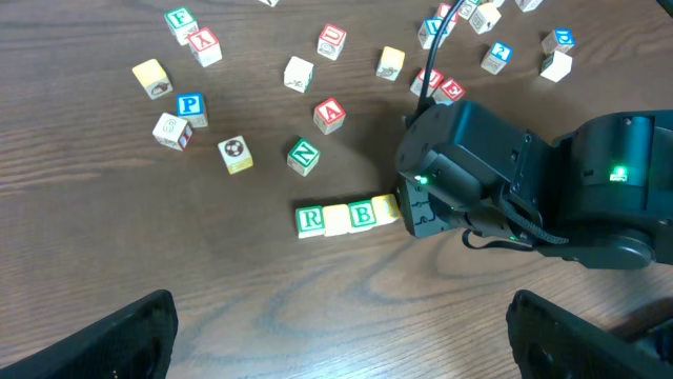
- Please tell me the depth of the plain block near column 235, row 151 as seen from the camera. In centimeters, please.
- The camera is 40.0 centimeters from the plain block near column 235, row 151.
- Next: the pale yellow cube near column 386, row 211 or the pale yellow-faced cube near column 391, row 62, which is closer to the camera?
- The pale yellow cube sits closer.
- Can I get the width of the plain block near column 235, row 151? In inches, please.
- 1.1 inches or so.
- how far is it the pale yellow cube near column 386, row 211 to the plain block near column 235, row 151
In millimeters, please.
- Somewhere around 192 millimeters.
